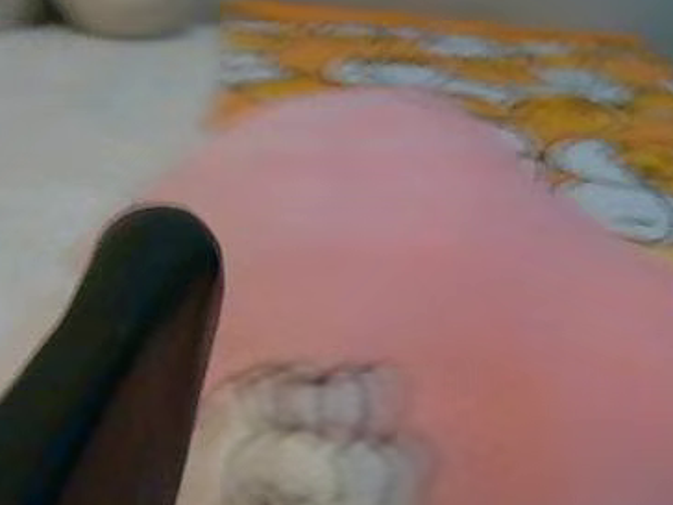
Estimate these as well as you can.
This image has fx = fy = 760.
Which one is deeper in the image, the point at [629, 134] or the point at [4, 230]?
the point at [629, 134]
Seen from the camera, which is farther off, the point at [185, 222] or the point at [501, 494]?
the point at [501, 494]
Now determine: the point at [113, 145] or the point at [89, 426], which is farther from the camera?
the point at [113, 145]
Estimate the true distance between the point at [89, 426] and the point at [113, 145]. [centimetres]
about 74.7cm
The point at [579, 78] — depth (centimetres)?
about 114.4cm
